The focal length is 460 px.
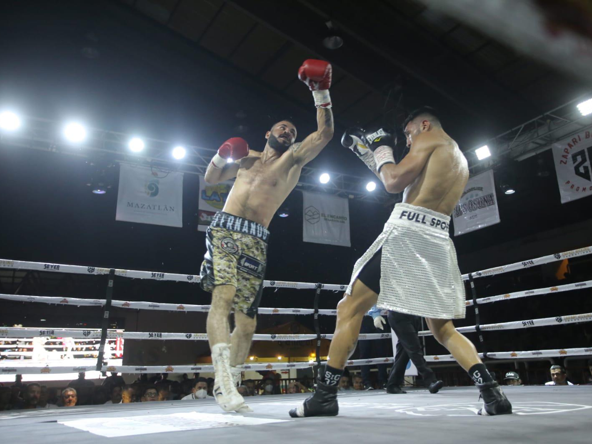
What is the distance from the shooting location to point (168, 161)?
735cm

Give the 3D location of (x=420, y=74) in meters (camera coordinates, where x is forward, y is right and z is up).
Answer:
(6.93, 1.89, 2.23)

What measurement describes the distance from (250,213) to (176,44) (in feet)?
20.3

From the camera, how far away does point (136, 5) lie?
24.1ft

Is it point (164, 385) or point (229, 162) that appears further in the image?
point (164, 385)

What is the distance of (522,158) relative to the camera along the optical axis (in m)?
7.21

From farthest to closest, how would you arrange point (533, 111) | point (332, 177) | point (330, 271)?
point (330, 271) → point (332, 177) → point (533, 111)

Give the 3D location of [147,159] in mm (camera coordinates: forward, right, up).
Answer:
(7245, -2310, 975)

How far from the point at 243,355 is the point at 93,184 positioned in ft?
19.1

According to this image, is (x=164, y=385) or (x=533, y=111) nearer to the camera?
(x=164, y=385)

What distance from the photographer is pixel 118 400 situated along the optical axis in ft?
18.7

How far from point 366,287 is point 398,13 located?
5643 millimetres

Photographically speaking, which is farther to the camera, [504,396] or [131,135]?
[131,135]

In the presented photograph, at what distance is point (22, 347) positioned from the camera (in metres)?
8.82

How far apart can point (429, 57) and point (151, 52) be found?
445cm

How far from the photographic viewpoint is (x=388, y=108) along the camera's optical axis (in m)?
7.89

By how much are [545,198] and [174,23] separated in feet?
26.1

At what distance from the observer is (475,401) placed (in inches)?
91.4

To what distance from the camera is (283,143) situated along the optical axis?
2704 millimetres

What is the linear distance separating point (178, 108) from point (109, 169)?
5.29 ft

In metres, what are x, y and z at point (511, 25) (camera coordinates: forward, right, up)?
(0.28, 0.13, 0.12)

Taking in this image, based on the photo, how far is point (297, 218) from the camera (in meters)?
10.1

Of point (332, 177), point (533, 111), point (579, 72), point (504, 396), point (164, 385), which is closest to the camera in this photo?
point (579, 72)
